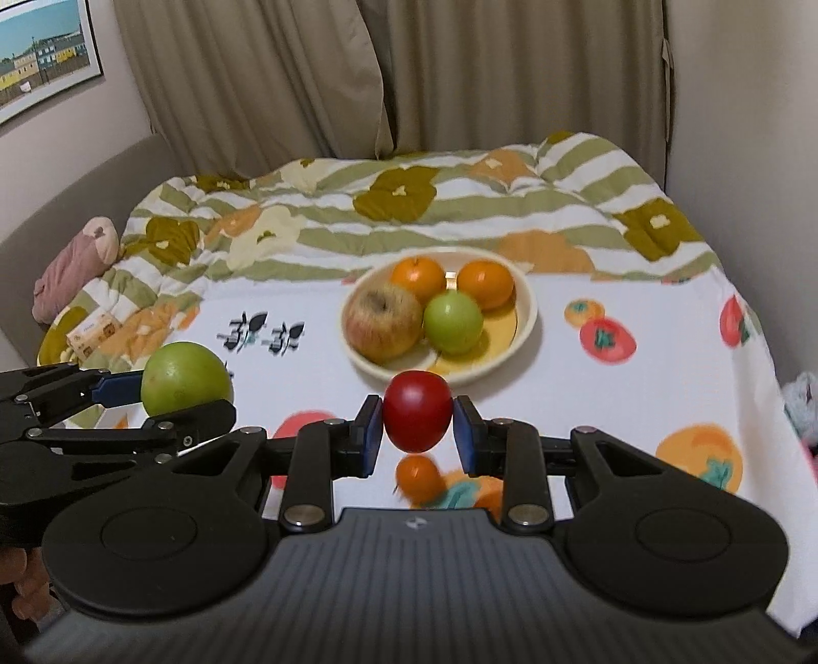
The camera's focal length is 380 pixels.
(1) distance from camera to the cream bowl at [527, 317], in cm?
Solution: 34.4
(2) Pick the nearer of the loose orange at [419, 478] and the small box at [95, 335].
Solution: loose orange
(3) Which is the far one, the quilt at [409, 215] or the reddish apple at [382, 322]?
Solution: quilt
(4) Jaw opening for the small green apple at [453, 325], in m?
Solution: 0.058
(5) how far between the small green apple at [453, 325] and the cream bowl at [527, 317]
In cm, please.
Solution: 7.2
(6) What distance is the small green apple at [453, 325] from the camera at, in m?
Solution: 0.332
